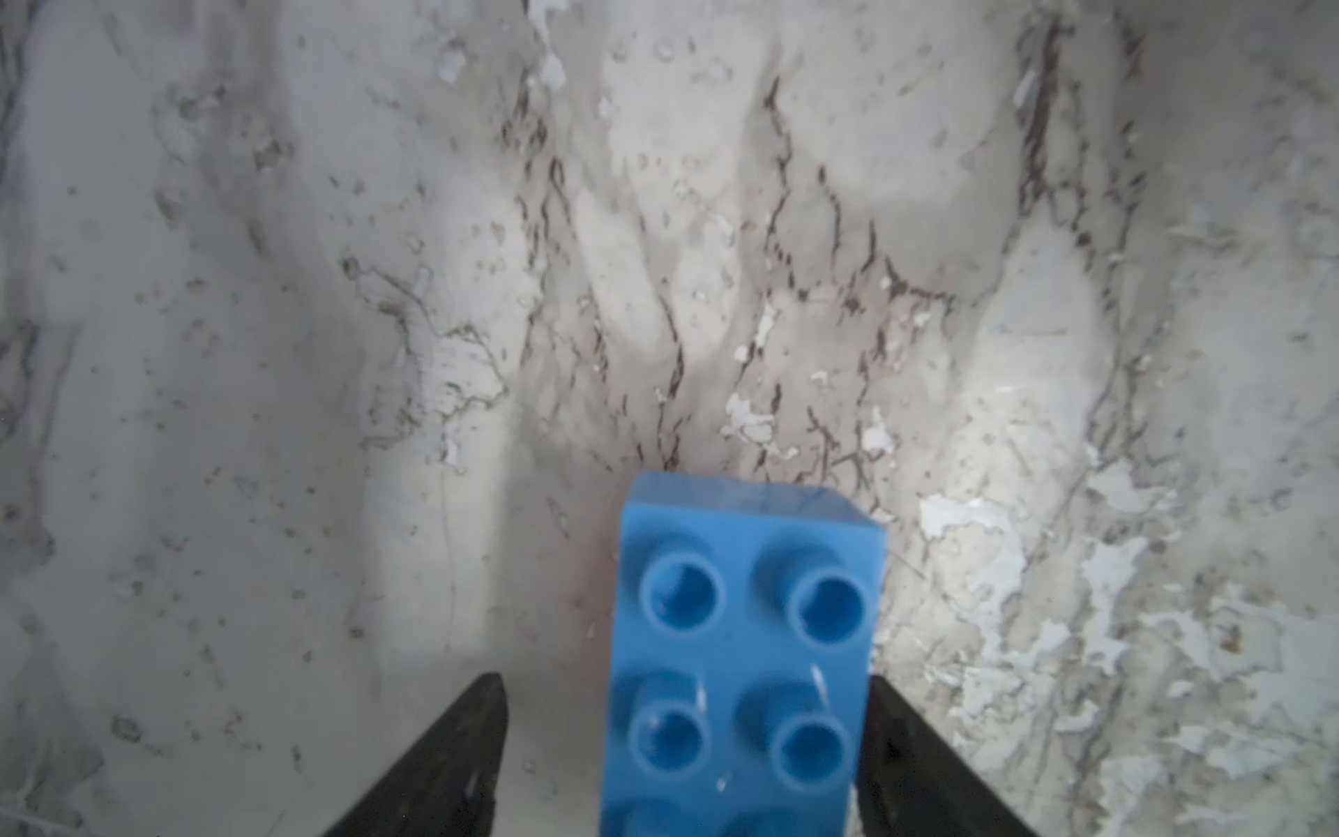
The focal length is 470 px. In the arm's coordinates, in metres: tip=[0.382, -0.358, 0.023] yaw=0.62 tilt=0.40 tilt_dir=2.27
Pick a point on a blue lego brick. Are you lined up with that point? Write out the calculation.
Blue lego brick: pixel (750, 568)
Going straight down, the gripper lands at: (676, 692)
Offset right in the image ≈ 0.011 m
Offset up in the image ≈ 0.033 m
Image right, in the arm's axes = (cos(yaw), sin(yaw)) = (cos(0.62), sin(0.62)) = (0.814, 0.581)
Image up, in the arm's axes = (-sin(yaw), cos(yaw)) = (-0.581, 0.814)
Move = offset right · image right + offset up · image up = 0.011 · (0.814, 0.581) + 0.033 · (-0.581, 0.814) = (-0.010, 0.033) m
New position = tip + move = (0.382, -0.358) + (-0.010, 0.033) = (0.372, -0.325) m
Length of the move = √((-0.010)² + 0.033²) = 0.034 m
Lined up (within 0.02 m)? 0.034 ≥ 0.02, so no
